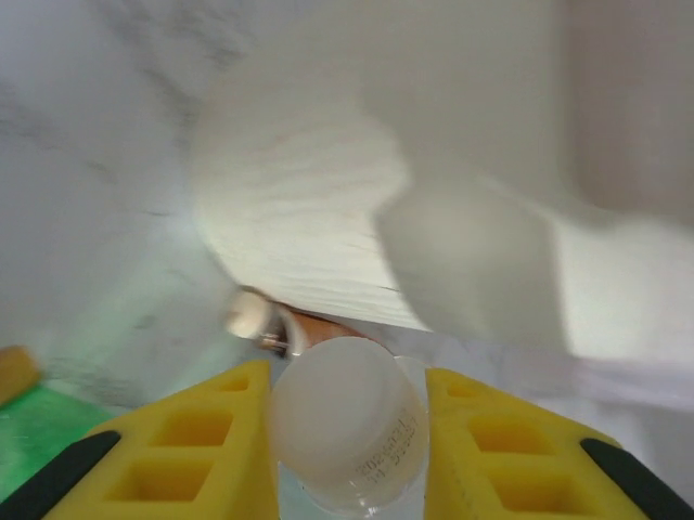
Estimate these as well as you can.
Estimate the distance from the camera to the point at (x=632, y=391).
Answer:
Roughly 19.6 cm.
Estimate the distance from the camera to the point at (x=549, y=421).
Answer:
Roughly 6.6 cm.
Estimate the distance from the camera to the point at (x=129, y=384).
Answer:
Roughly 26.5 cm.
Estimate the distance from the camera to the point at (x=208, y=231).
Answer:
Roughly 29.8 cm.
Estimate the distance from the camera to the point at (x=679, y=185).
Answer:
Roughly 11.7 cm.
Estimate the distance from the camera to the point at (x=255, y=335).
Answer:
Roughly 30.7 cm.
